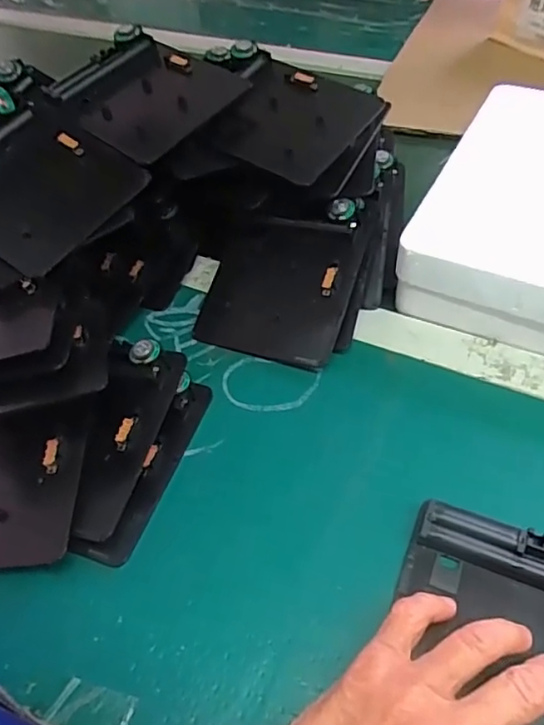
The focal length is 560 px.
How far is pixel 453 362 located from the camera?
15.80 inches

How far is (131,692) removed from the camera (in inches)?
10.96

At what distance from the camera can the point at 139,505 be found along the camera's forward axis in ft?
1.118

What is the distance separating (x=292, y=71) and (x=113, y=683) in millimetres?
438

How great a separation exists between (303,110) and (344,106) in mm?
32

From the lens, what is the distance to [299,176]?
390 millimetres

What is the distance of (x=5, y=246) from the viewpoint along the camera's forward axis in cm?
35.9

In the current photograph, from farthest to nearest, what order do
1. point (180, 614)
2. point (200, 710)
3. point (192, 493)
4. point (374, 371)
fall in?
point (374, 371)
point (192, 493)
point (180, 614)
point (200, 710)

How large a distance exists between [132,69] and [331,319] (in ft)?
0.881

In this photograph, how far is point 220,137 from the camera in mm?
418

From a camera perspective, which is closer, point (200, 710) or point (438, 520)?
point (200, 710)

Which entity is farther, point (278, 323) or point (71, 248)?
point (278, 323)

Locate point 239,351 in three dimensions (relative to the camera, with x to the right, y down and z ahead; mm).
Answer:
(-24, -8, 420)

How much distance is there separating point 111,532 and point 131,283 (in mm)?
204

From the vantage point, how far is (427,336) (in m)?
0.419

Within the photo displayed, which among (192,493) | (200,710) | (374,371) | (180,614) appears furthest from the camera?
(374,371)

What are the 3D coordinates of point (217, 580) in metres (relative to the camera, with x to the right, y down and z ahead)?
(-0.030, 0.122, 0.313)

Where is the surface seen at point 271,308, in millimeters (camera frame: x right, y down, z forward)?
(0, -41, 426)

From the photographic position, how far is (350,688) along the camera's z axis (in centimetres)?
23.9

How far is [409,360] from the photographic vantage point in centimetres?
40.4

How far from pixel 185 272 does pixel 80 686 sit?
1.015 feet

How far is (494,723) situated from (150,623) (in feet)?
0.565

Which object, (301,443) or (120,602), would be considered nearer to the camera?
(120,602)
